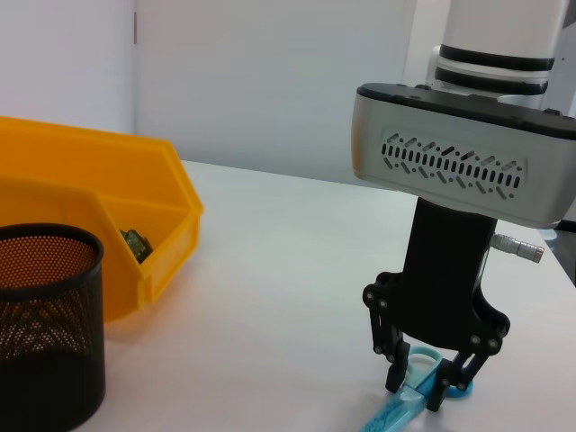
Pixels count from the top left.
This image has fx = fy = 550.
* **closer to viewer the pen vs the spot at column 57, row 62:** Not found
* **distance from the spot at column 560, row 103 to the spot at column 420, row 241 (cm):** 189
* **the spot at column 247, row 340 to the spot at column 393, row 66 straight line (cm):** 51
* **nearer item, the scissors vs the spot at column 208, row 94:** scissors
